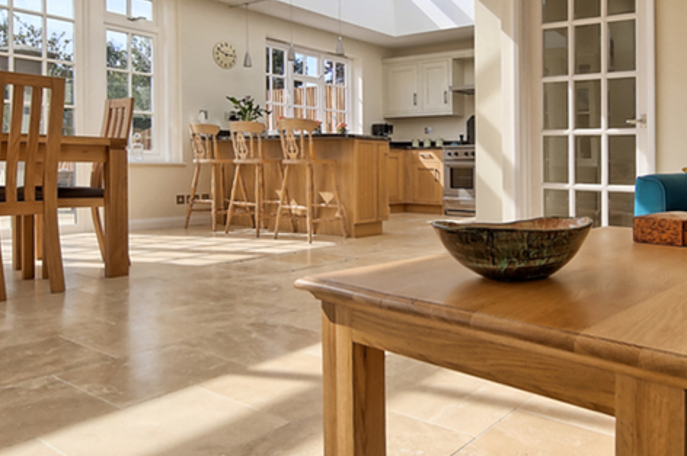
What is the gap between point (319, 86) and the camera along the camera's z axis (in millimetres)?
8145

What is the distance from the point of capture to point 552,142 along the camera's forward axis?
12.8 ft

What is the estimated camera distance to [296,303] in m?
2.94

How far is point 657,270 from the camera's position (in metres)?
1.03

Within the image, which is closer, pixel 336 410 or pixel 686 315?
pixel 686 315

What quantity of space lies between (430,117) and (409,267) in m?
7.73

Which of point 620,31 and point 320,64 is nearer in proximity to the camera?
point 620,31

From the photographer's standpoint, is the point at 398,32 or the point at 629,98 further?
the point at 398,32

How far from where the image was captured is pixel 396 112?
28.9 feet

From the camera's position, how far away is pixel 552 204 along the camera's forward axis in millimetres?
3942

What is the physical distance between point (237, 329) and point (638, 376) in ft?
6.64

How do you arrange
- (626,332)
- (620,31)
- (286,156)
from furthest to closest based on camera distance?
1. (286,156)
2. (620,31)
3. (626,332)

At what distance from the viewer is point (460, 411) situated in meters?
1.71

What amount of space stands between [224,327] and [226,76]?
486 cm

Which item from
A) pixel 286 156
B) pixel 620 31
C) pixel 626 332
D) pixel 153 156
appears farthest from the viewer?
pixel 153 156

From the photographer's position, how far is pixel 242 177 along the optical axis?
623cm

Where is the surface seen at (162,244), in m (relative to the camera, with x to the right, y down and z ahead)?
(-1.35, 0.09, 5.16)

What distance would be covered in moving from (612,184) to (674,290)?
118 inches

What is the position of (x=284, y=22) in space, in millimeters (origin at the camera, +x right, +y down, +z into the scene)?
(-688, -2475, 7481)

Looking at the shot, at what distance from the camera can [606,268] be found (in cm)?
105

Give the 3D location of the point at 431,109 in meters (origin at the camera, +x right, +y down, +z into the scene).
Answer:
(1.22, -1.62, 8.40)

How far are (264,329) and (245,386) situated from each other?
0.59 m

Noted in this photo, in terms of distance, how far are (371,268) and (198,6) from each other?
20.3 feet
